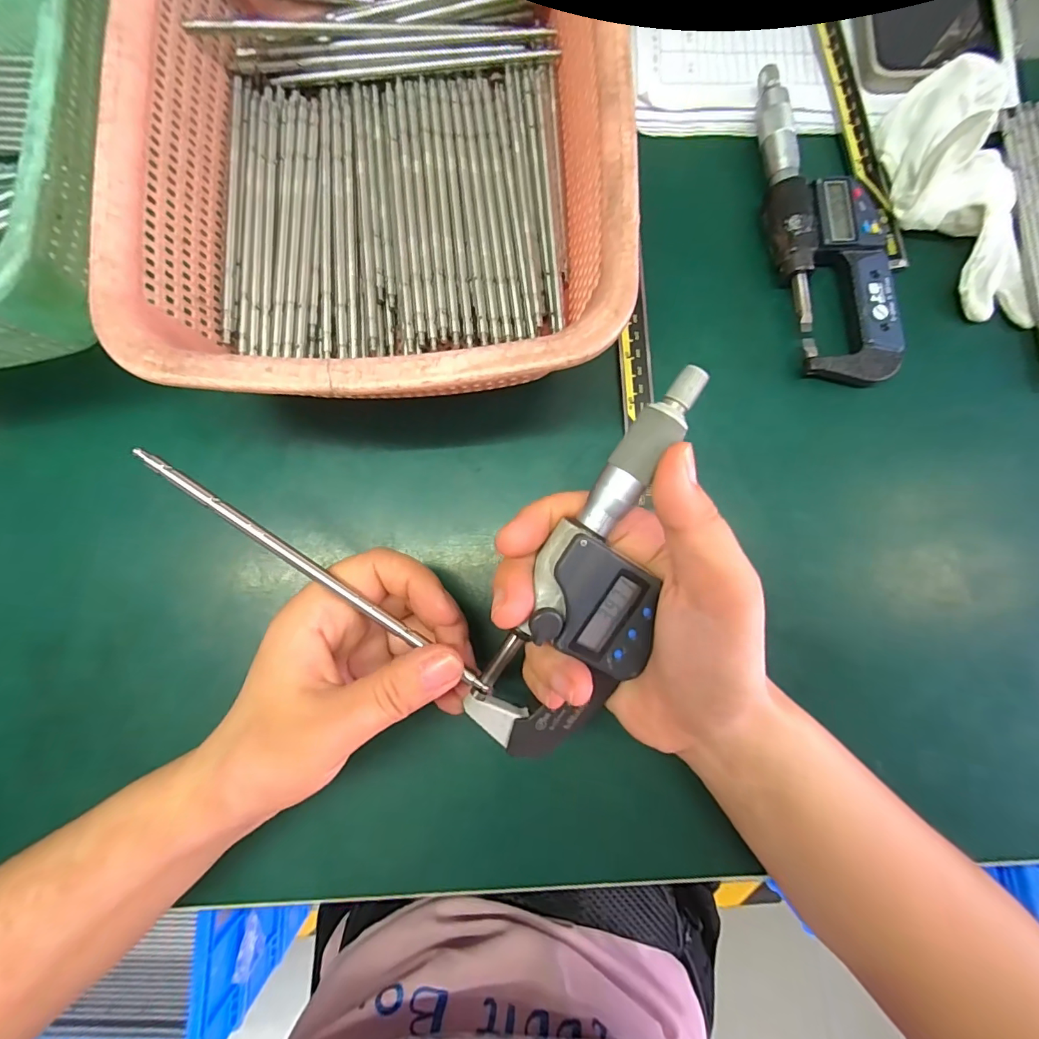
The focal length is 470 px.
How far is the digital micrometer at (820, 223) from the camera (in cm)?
25.3
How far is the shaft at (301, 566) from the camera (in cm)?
18.2
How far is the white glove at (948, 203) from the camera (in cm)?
24.4
